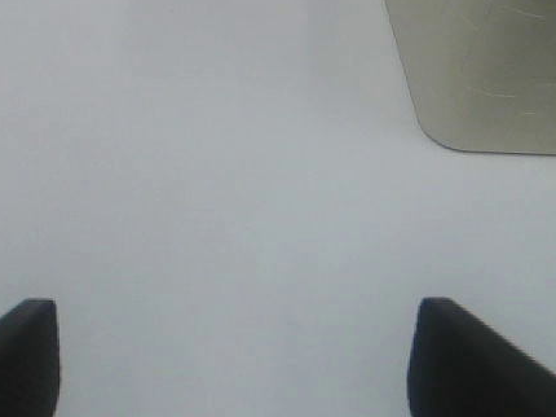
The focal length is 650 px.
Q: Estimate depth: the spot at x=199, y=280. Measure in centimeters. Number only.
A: 38.8
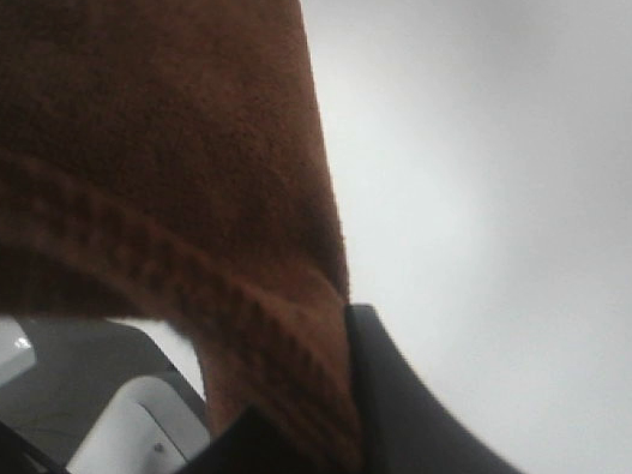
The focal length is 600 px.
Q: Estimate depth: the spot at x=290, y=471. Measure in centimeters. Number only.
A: 6.8
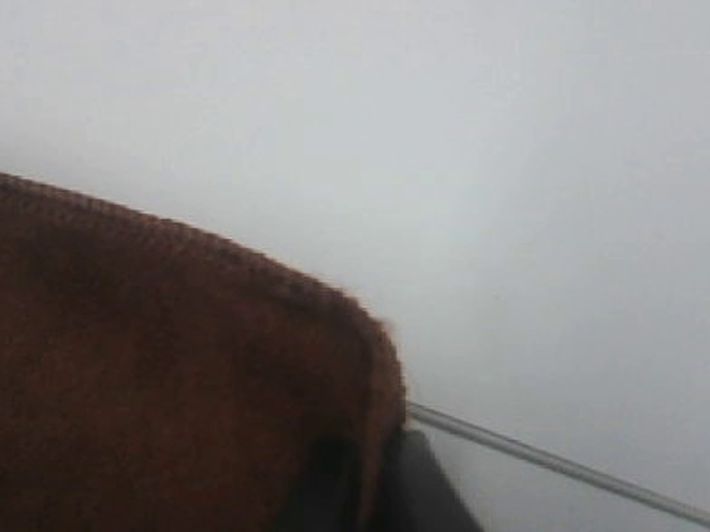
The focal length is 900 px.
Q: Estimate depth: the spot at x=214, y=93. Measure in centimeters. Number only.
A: 23.0
